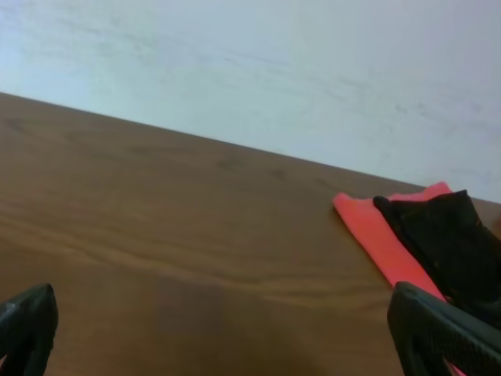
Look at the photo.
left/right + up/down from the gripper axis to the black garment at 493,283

You'd move 306 millimeters right and 185 millimeters down.

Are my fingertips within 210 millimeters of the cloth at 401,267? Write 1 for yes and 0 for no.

0

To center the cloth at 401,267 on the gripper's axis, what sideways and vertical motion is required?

The gripper should go 213 millimeters right and 182 millimeters down.

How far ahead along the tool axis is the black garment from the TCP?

Close to 229 millimeters.

